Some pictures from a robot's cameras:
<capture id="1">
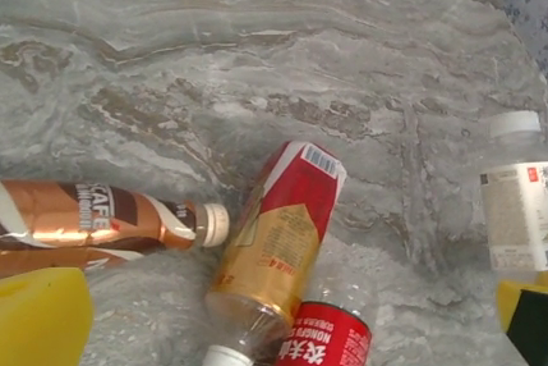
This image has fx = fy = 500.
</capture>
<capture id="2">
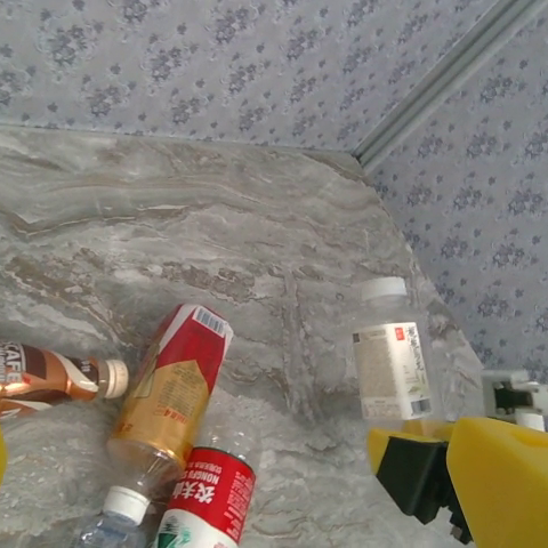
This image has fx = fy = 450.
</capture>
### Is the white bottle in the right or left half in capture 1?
right

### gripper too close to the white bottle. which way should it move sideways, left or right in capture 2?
left

